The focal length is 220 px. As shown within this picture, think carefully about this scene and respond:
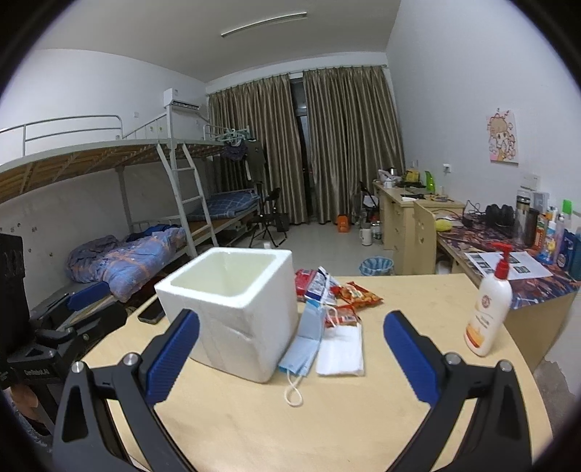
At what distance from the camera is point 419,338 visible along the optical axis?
78 mm

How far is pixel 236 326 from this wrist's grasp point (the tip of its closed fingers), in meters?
0.159

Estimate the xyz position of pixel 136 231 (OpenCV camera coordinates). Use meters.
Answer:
(-1.881, -0.196, 2.242)

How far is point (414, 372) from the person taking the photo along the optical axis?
0.070 meters

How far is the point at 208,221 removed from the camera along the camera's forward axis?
210.6 centimetres

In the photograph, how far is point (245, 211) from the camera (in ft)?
11.007

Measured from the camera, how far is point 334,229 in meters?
3.497

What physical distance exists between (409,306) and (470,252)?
0.438 meters

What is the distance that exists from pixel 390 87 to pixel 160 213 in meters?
4.073

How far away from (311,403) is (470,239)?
88.7cm

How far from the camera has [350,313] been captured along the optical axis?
41.4cm

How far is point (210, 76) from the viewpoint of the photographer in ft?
10.061

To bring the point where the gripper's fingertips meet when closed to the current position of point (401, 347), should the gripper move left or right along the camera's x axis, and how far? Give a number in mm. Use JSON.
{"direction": "right", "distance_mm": 50}

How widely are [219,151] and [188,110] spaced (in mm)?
1104

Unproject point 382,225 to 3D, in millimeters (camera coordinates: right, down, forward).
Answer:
(1119, -262, 2552)

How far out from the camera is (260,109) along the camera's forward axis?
10.870ft

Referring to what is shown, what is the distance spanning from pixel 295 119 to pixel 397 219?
8.512 ft

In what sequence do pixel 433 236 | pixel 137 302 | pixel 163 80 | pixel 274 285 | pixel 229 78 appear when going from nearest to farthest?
pixel 274 285 < pixel 433 236 < pixel 137 302 < pixel 163 80 < pixel 229 78

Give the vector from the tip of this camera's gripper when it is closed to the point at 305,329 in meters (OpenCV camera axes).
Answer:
(0.025, 0.110, 0.249)

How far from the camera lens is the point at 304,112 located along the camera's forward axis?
10.915 feet

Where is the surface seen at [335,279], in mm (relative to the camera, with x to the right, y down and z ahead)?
(122, 87, 592)

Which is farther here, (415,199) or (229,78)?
(229,78)

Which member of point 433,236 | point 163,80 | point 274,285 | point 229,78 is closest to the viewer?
point 274,285

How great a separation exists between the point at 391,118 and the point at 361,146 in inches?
28.81

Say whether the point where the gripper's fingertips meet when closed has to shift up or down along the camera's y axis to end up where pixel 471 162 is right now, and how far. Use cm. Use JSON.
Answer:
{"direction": "up", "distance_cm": 64.9}

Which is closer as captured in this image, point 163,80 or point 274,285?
point 274,285

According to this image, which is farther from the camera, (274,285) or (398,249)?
(398,249)
